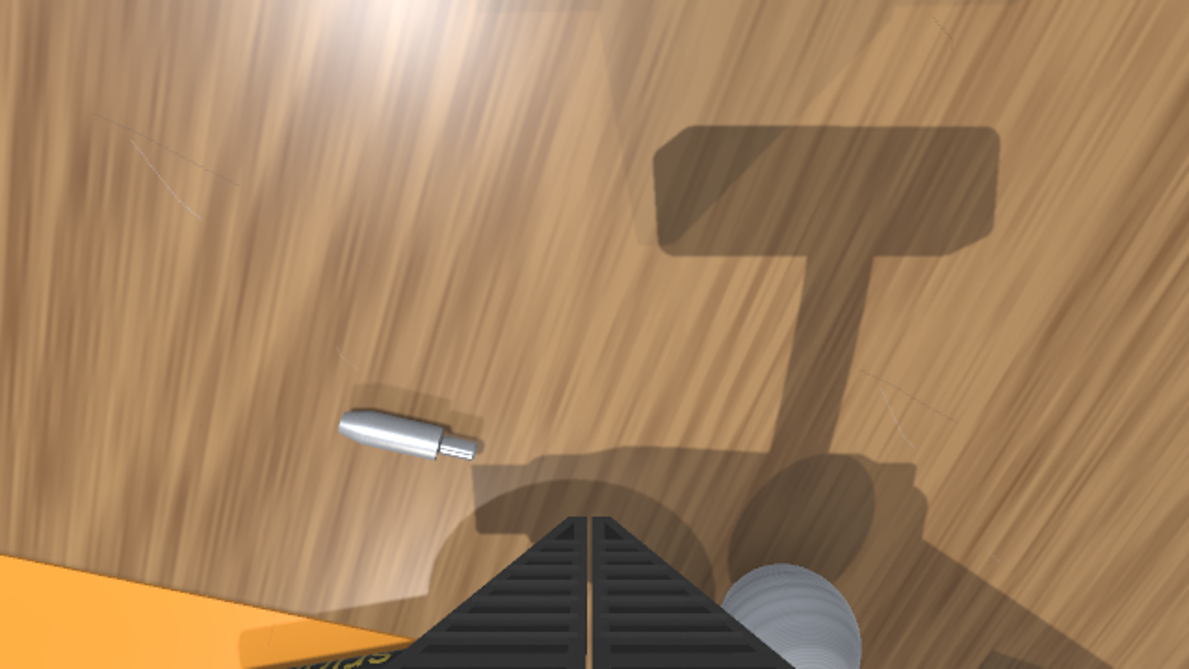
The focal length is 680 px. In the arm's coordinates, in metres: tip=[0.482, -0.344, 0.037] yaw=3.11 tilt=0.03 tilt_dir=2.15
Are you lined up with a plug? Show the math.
Plug: pixel (402, 435)
Where the gripper would land: (586, 419)
Error right in the image ≈ -0.053 m
Error up in the image ≈ -0.001 m
Image right, in the arm's axes = (cos(yaw), sin(yaw)) = (cos(3.11), sin(3.11)) = (-1.000, 0.032)
Image up, in the arm's axes = (-sin(yaw), cos(yaw)) = (-0.032, -1.000)
Move = error right × image right + error up × image up = -0.053 × (-1.000, 0.032) + (-0.001) × (-0.032, -1.000) = (0.053, -0.001) m
Target = tip + move = (0.482, -0.344) + (0.053, -0.001) = (0.535, -0.345) m
Length of the move = √(0.053² + (-0.001)²) = 0.053 m
Lined up (within 0.02 m)? 0.053 ≥ 0.02, so no
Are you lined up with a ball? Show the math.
Ball: pixel (797, 616)
Where the gripper would land: (586, 419)
Error right in the image ≈ 0.060 m
Error up in the image ≈ -0.046 m
Image right, in the arm's axes = (cos(yaw), sin(yaw)) = (cos(3.11), sin(3.11)) = (-1.000, 0.032)
Image up, in the arm's axes = (-sin(yaw), cos(yaw)) = (-0.032, -1.000)
Move = error right × image right + error up × image up = 0.060 × (-1.000, 0.032) + (-0.046) × (-0.032, -1.000) = (-0.059, 0.048) m
Target = tip + move = (0.482, -0.344) + (-0.059, 0.048) = (0.423, -0.296) m
Length of the move = √((-0.059)² + 0.048²) = 0.076 m
Lined up (within 0.02 m)? 0.076 ≥ 0.02, so no
